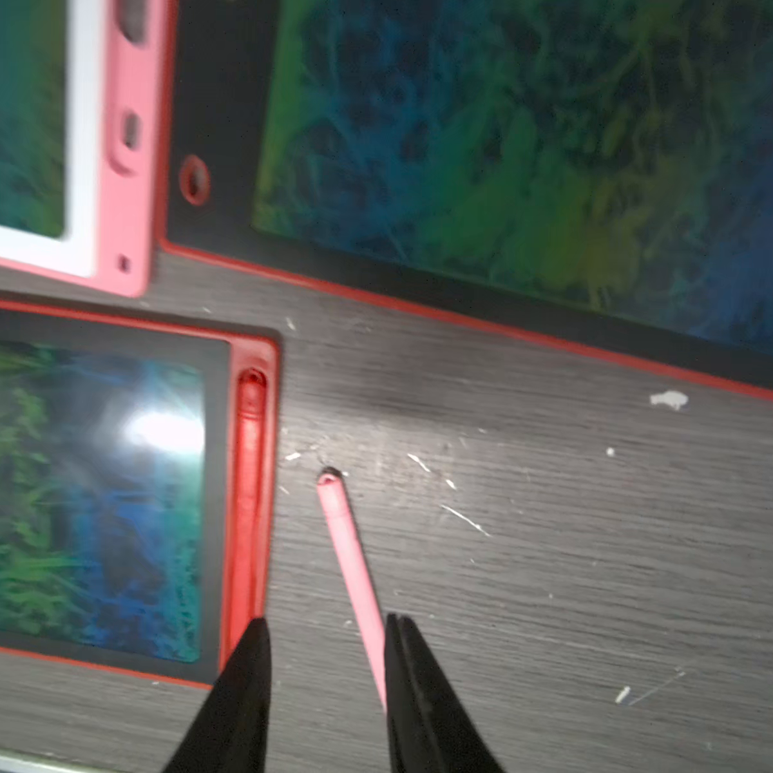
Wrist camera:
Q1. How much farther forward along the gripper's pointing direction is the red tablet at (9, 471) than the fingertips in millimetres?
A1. around 66 millimetres

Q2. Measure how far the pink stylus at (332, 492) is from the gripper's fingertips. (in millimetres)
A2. around 56 millimetres

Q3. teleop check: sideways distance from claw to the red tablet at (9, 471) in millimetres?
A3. 124 millimetres left

